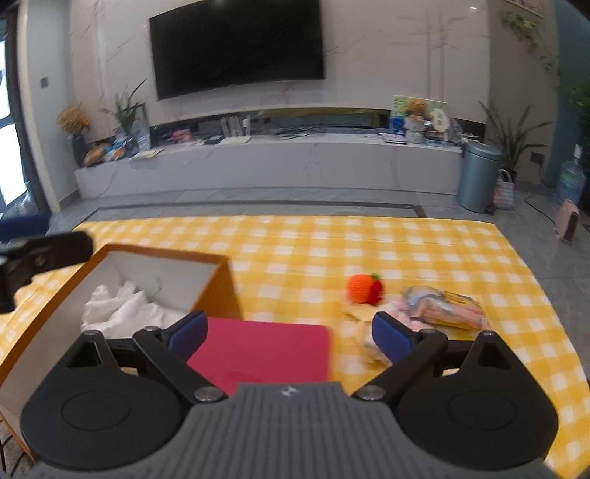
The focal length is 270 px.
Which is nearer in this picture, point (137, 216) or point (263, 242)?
point (263, 242)

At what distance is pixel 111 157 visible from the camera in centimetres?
178.0

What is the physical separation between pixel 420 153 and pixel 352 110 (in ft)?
1.713

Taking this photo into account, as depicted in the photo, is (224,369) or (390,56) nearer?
(224,369)

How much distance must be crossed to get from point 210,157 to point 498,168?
5.760 feet

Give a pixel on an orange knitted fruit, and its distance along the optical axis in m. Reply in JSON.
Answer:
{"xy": [365, 289], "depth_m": 0.348}

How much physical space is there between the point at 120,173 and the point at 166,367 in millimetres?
2255

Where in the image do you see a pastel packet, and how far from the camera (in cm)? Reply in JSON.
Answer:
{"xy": [446, 308], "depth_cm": 28.8}

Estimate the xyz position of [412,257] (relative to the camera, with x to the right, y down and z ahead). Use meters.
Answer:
(0.205, 0.015, 0.435)

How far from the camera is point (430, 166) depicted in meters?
1.463

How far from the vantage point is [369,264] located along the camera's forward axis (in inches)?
16.95

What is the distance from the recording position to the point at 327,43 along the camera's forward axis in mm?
1340

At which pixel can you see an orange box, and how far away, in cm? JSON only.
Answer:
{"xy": [218, 291], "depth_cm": 26.8}

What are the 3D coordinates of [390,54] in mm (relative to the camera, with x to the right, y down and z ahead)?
(615, -1205, 1313)

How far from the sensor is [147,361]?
7.1cm

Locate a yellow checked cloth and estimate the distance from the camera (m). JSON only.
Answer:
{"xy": [369, 240], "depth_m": 0.487}

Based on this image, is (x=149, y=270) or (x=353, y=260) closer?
(x=149, y=270)

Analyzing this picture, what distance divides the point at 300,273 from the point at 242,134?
61.68 inches

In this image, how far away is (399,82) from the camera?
1413 mm

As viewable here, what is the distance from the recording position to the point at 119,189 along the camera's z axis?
1.887 m

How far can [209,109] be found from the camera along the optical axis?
1.687 metres
